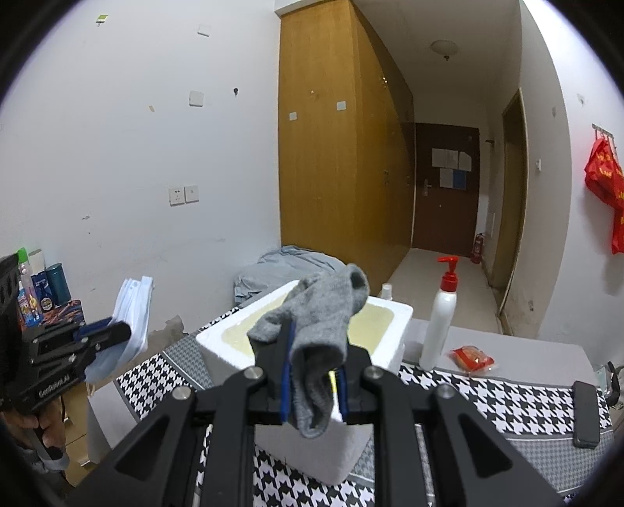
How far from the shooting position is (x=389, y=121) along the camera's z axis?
1.83 meters

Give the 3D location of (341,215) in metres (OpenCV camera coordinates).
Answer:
(0.183, -0.313, 1.466)

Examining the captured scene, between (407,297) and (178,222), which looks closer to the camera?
(178,222)

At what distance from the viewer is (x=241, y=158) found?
1296 millimetres

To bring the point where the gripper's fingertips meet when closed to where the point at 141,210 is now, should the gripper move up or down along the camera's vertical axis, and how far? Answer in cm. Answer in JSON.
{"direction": "up", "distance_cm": 28.4}

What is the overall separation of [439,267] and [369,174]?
78.84 inches

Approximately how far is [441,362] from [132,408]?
550 millimetres

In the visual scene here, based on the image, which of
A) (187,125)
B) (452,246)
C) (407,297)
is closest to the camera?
(187,125)

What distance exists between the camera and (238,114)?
1174mm

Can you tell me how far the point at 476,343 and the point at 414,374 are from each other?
0.589 feet

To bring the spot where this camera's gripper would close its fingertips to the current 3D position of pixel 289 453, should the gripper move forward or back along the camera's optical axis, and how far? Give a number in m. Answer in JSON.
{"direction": "forward", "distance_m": 0.064}

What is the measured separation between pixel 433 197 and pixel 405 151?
1104 millimetres

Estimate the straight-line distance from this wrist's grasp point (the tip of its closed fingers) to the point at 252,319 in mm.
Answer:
152

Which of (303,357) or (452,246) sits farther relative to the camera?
(452,246)

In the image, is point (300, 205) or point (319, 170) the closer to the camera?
point (319, 170)

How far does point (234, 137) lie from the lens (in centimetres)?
121.0

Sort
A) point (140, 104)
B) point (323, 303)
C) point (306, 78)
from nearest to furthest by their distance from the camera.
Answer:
1. point (323, 303)
2. point (140, 104)
3. point (306, 78)

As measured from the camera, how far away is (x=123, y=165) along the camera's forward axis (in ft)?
2.36

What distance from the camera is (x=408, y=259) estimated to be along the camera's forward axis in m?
3.19

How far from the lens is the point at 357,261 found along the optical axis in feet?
5.19

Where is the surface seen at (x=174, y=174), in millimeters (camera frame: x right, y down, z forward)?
(-669, -444, 958)

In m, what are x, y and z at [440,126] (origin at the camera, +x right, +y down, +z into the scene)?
(1.974, -2.133, 2.832)

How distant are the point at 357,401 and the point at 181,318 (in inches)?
51.85

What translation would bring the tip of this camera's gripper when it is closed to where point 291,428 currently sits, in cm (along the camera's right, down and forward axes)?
(-1.9, 10.0, 3.7)

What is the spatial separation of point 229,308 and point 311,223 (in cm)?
78.0

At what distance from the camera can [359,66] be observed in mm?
1133

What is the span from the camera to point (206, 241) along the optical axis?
3.981 ft
